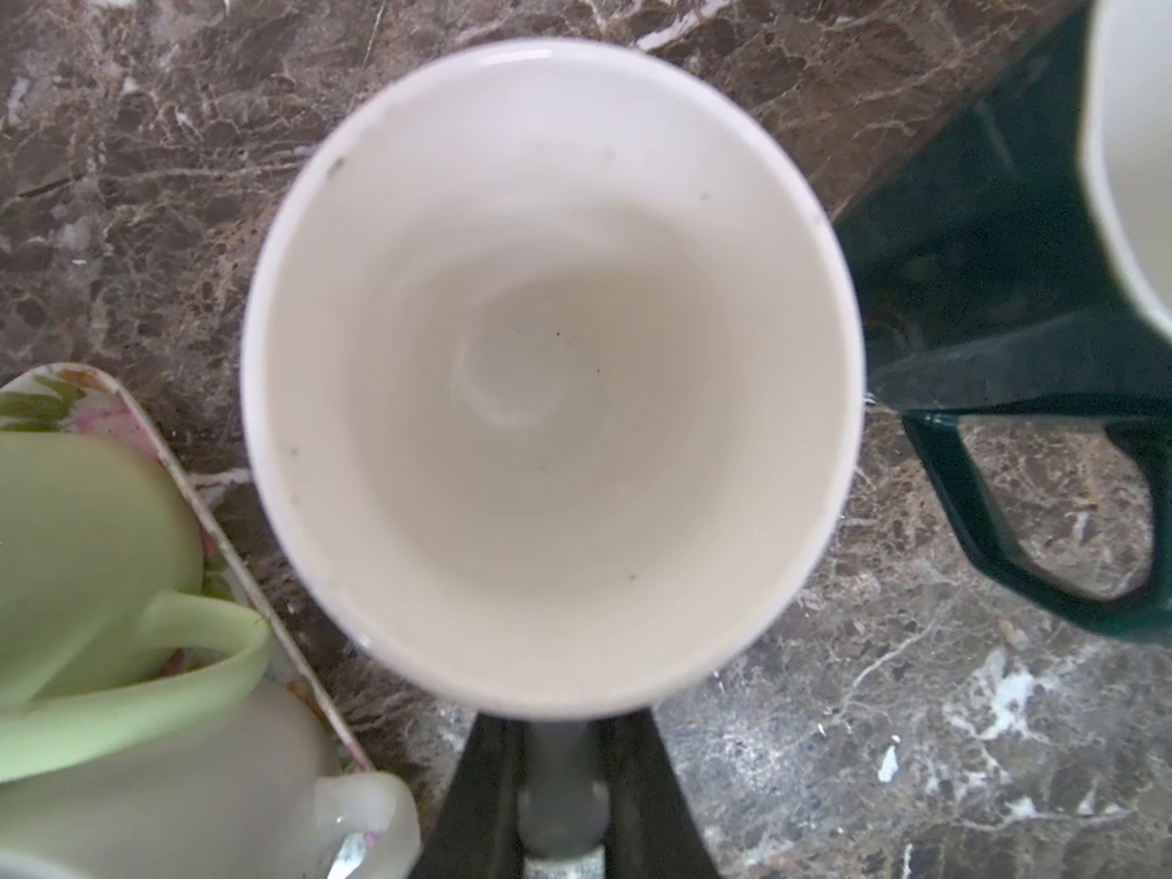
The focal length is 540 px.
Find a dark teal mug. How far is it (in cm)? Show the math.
Location: (1090, 261)
Edges: (1085, 1), (1085, 627)
Size in the image = 627 - 1 = 626 px
Physical size ≈ 10.0 cm
Distance = focal length · physical size / size in the image = 540 · 10.0 / 626 = 8.6 cm
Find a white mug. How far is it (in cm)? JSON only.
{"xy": [222, 801], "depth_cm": 12.2}
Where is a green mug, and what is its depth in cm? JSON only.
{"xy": [3, 557], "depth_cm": 11.4}
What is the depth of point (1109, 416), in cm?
9.6
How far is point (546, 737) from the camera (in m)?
0.073
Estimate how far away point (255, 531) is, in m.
0.178
